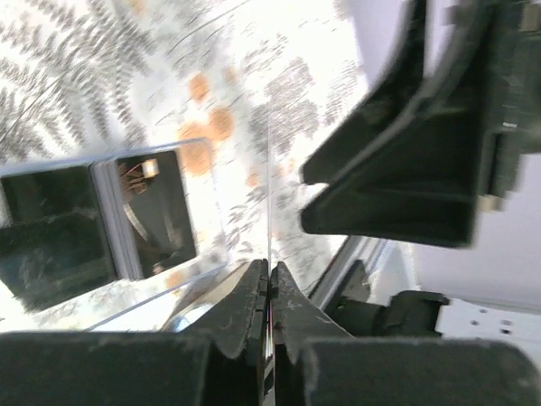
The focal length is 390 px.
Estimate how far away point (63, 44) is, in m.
0.255
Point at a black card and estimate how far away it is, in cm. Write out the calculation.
Position in the image: (47, 257)
Edges: (20, 223), (44, 308)
Size in the image = √((44 - 20)² + (308 - 223)²) = 88 px
True size ≈ 5.6 cm
Depth = focal length · true size / size in the image = 390 · 5.6 / 88 = 24.8 cm
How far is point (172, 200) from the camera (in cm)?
28.8
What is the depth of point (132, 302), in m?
0.297
